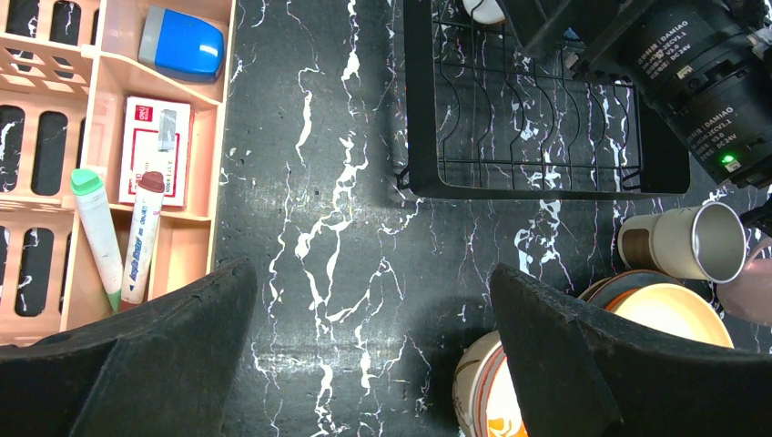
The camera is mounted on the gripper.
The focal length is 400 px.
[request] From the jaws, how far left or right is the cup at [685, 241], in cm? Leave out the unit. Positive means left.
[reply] -29
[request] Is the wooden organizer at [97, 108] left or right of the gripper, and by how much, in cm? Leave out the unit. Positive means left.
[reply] +15
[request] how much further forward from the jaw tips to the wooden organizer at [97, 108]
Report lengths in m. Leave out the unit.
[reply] 0.10
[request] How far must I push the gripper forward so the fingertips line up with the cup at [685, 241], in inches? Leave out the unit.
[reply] 5
